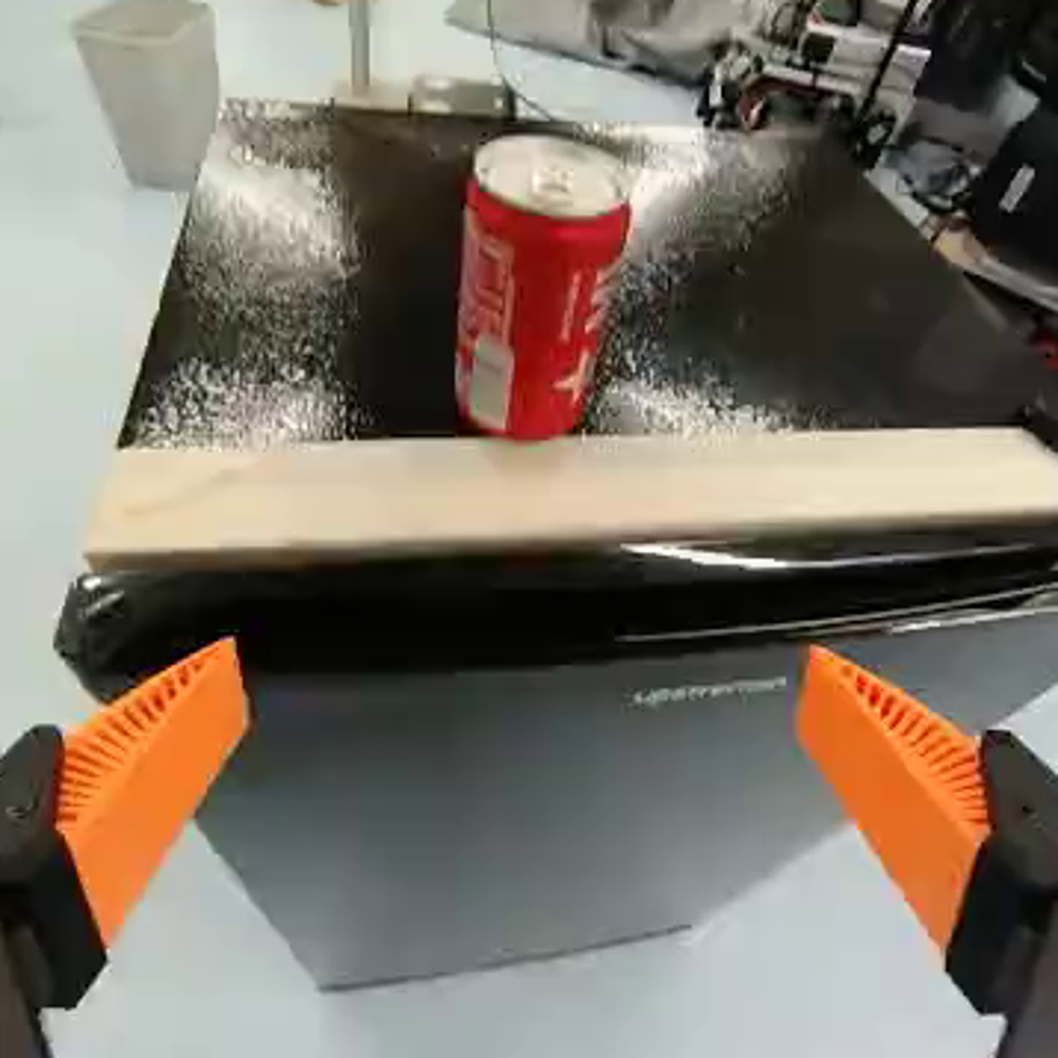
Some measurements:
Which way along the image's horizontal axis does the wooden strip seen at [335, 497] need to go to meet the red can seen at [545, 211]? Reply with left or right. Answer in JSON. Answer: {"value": "right"}
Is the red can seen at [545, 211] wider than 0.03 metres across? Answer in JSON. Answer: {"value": true}
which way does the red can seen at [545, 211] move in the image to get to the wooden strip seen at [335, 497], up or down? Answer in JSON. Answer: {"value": "down"}
